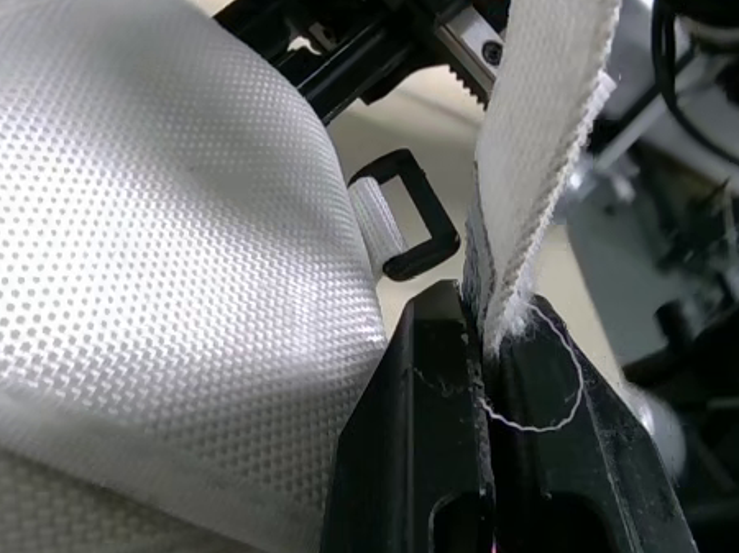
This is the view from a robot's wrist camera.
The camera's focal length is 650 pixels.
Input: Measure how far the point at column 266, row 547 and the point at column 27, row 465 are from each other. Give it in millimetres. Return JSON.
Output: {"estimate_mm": 27}
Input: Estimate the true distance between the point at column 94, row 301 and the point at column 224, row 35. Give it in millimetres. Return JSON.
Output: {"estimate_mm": 64}
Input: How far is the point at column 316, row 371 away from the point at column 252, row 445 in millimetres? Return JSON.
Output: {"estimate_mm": 14}
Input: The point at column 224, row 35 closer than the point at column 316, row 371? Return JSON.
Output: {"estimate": false}
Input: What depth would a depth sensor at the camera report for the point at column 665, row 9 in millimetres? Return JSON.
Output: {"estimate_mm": 256}
